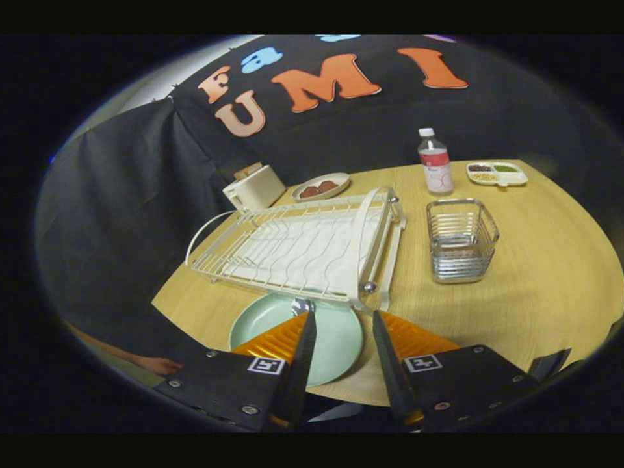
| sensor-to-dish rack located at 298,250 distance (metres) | 0.471 |
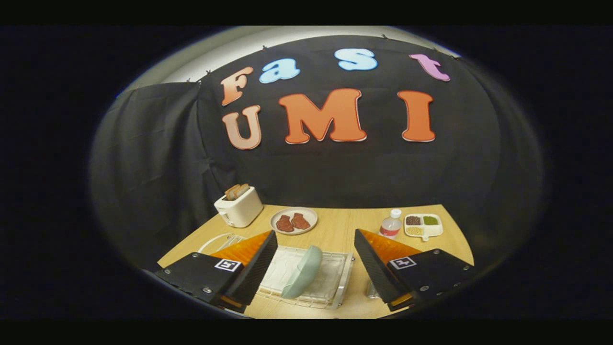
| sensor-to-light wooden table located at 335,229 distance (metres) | 0.543 |
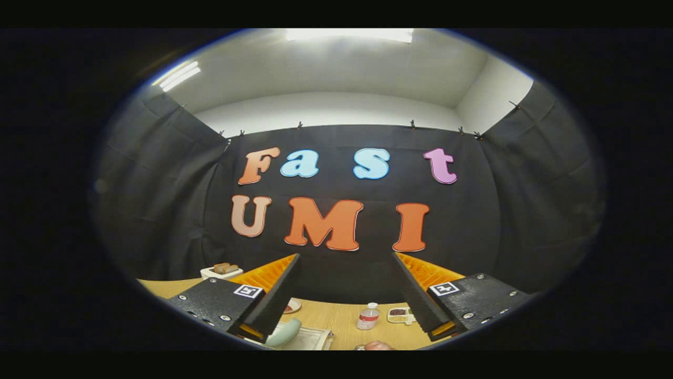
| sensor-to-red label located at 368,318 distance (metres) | 0.453 |
